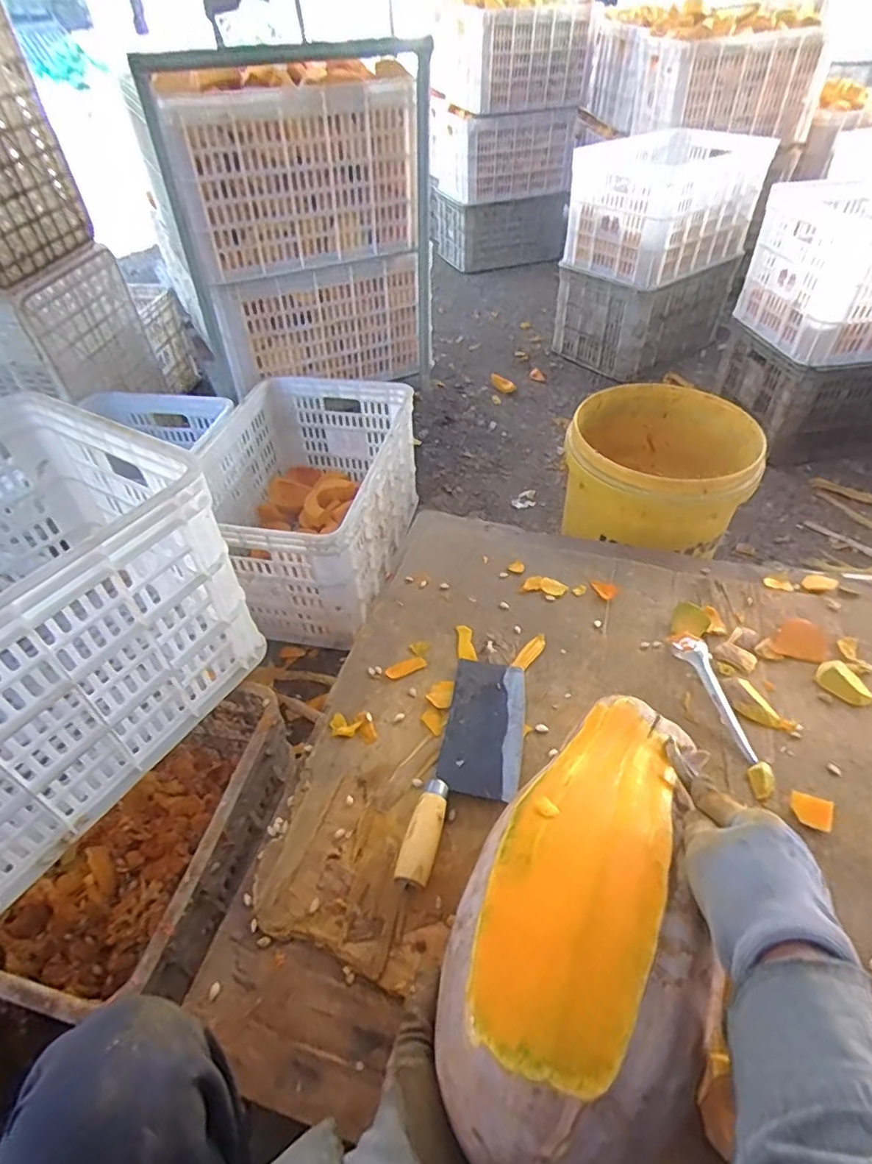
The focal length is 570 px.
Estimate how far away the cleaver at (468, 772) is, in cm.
59.7
